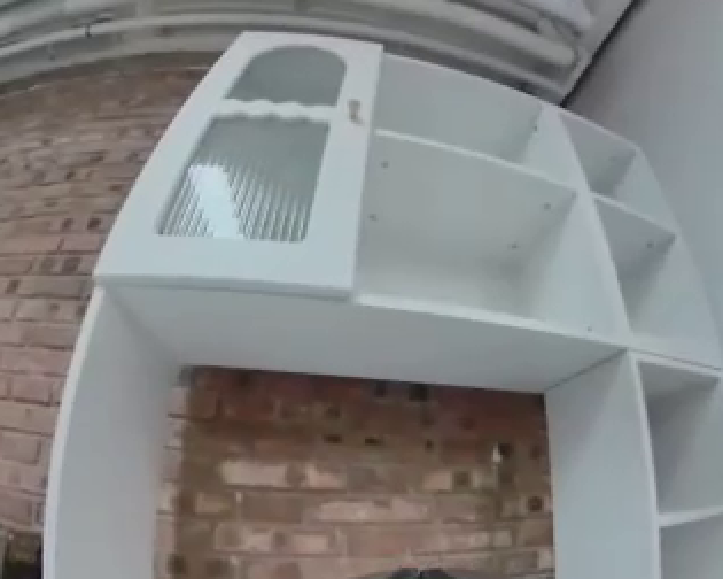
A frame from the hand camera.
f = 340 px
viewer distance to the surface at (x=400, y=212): 70 centimeters.
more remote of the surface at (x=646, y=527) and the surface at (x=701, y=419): The surface at (x=701, y=419).
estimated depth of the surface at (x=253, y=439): 58 centimeters.
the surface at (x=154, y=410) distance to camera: 48 centimeters.
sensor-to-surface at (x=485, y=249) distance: 77 centimeters.
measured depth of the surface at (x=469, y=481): 57 centimeters.
